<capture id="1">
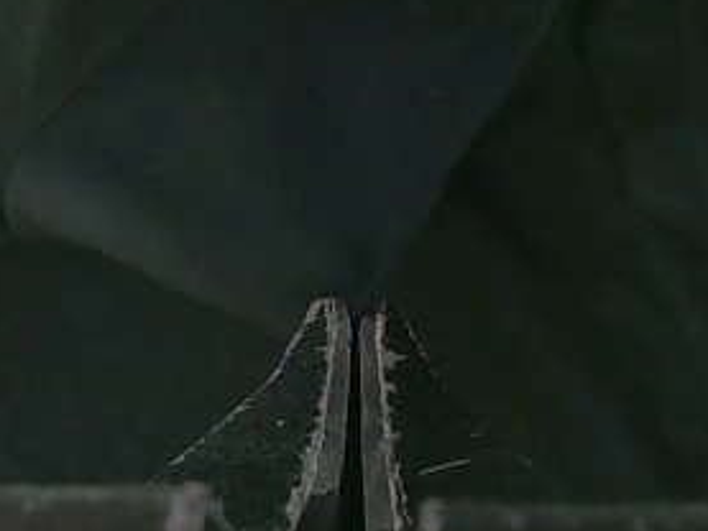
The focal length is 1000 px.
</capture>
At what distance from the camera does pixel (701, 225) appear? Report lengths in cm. Around 31.2 cm
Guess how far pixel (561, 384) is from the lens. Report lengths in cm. Around 33.7 cm
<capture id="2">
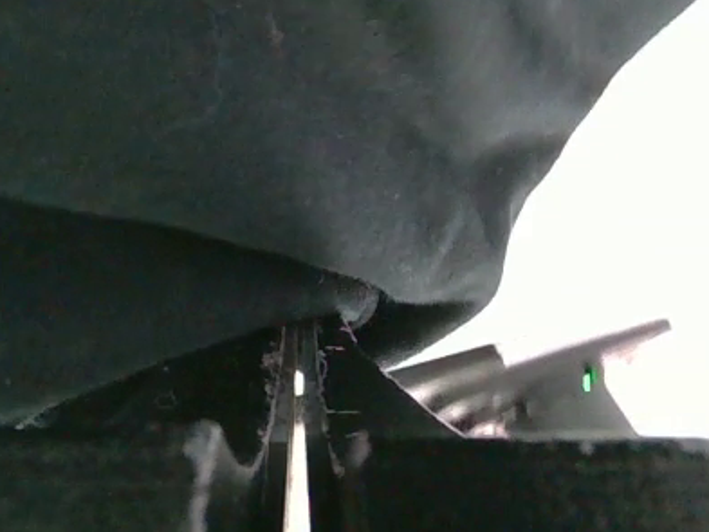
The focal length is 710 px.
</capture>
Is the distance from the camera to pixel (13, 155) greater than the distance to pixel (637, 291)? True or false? False
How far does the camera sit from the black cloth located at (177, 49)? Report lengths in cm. Around 9.8 cm
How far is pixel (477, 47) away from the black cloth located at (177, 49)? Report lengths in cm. Around 6.3 cm
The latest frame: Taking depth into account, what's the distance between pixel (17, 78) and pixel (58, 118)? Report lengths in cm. Around 0.8 cm
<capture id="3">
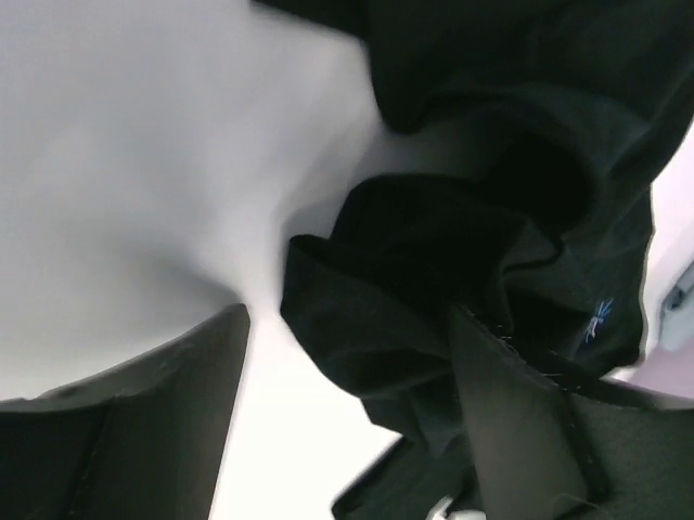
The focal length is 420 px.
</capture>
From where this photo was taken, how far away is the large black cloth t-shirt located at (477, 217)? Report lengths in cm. Around 14.2 cm
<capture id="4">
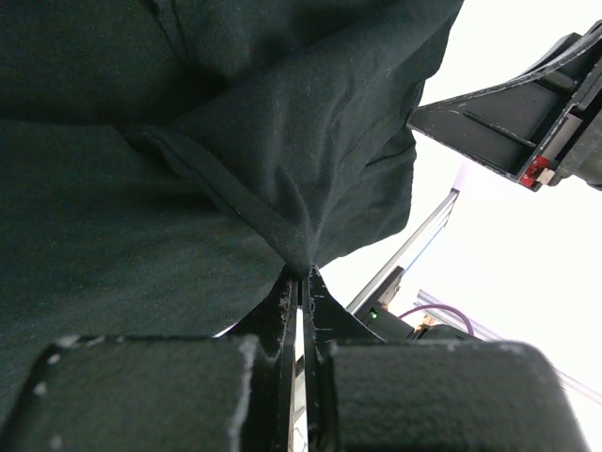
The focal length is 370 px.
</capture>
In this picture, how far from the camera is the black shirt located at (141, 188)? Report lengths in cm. Around 12.5 cm
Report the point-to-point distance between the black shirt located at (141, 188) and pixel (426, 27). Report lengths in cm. Around 16.4 cm
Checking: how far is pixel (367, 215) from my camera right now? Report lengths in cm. Around 29.3 cm
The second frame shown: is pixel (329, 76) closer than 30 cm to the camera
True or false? True
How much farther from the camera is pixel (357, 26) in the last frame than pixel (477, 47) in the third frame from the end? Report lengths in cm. 3.1 cm
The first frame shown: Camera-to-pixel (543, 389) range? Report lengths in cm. Around 33.8 cm
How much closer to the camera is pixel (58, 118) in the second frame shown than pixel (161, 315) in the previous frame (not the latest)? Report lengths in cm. 3.8 cm
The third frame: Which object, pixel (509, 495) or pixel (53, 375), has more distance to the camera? Pixel (53, 375)
